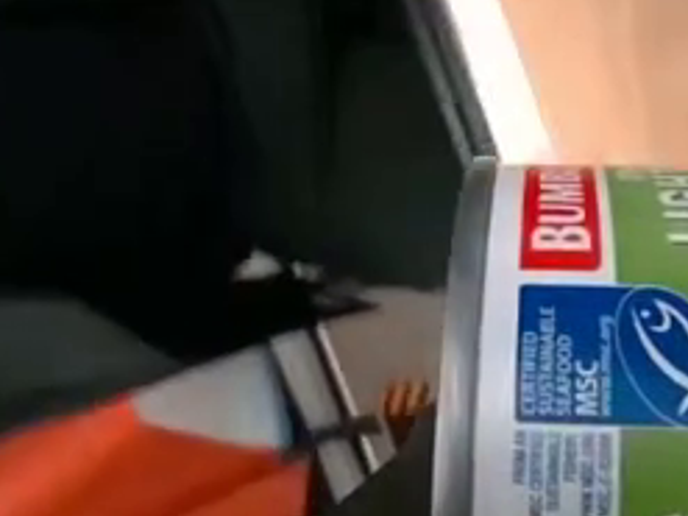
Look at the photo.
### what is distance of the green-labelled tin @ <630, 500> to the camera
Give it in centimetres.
7 cm

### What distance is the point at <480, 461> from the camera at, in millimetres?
71 mm

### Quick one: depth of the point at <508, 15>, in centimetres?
30 cm

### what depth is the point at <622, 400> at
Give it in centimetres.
7 cm

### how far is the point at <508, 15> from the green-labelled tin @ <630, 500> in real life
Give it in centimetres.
25 cm

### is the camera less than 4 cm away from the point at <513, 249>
no

